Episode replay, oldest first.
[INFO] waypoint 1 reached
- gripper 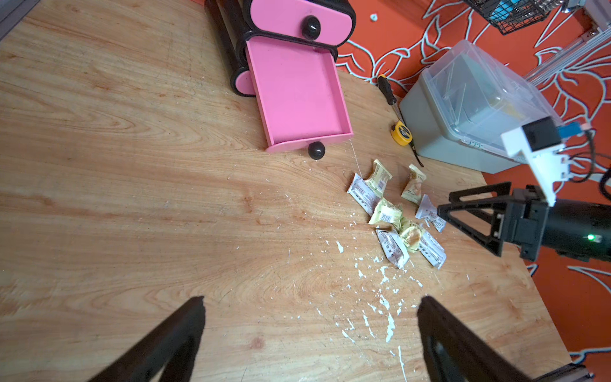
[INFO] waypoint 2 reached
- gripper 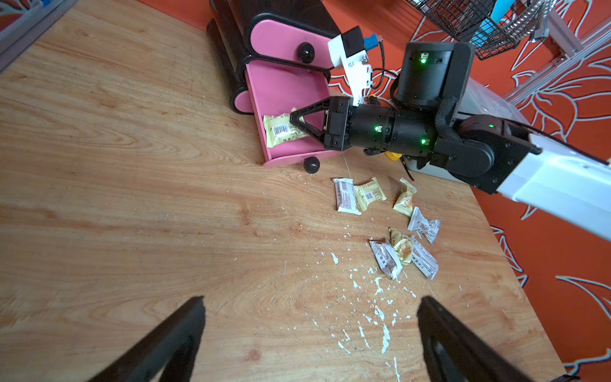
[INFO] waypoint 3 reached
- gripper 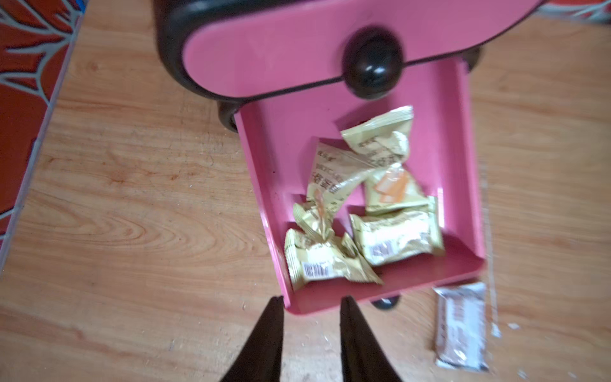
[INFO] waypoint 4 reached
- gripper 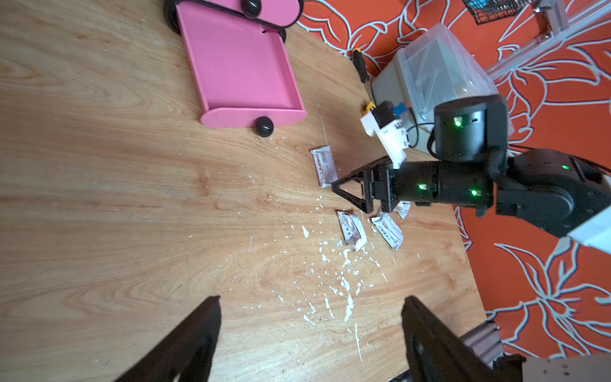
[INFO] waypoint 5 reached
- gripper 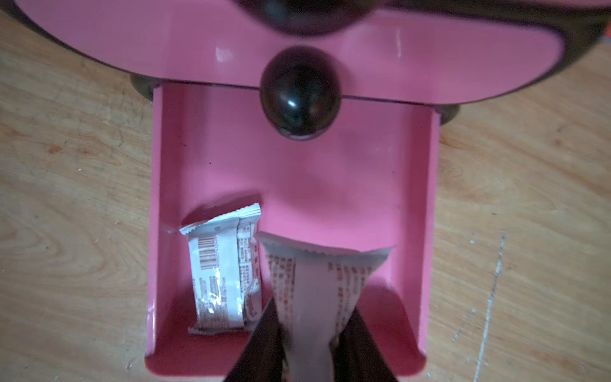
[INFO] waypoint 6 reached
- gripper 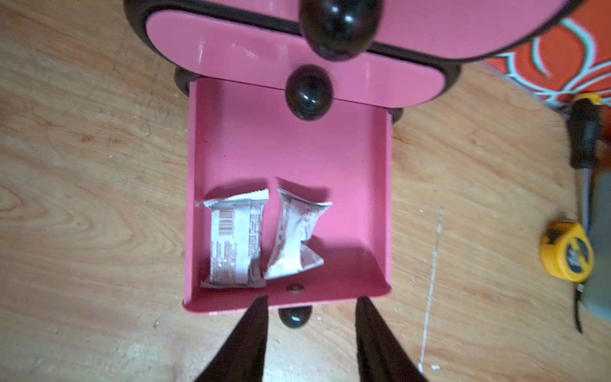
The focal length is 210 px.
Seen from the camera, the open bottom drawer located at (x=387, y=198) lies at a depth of 20.2 centimetres.
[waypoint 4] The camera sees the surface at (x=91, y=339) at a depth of 18.5 centimetres.
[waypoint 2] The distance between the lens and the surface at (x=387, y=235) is 45.1 centimetres.
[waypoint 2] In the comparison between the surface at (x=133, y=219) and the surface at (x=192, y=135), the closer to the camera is the surface at (x=133, y=219).
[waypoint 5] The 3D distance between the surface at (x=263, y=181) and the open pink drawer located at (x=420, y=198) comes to 11.6 centimetres.
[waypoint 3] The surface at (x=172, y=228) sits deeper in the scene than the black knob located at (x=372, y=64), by 14.7 centimetres.
